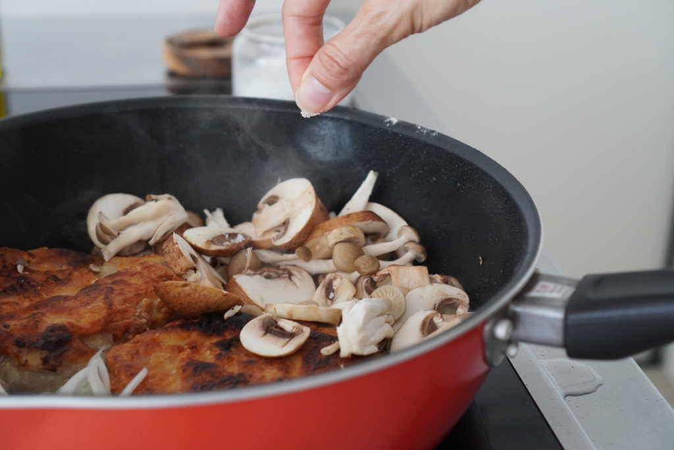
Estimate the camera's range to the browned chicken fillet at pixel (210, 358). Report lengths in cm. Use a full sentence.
In this image, the depth of the browned chicken fillet at pixel (210, 358) is roughly 38.4 cm.
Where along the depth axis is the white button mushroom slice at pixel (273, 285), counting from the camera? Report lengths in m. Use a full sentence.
Relative to the camera, the white button mushroom slice at pixel (273, 285) sits at a depth of 0.454 m.
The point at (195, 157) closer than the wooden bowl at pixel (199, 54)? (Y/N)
Y.
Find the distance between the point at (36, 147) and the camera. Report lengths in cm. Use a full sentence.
Seen from the camera, the point at (36, 147) lies at a depth of 48.2 cm.
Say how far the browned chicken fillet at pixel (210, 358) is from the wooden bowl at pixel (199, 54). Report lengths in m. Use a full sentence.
The browned chicken fillet at pixel (210, 358) and the wooden bowl at pixel (199, 54) are 0.479 m apart.
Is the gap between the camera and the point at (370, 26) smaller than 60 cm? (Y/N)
Y.
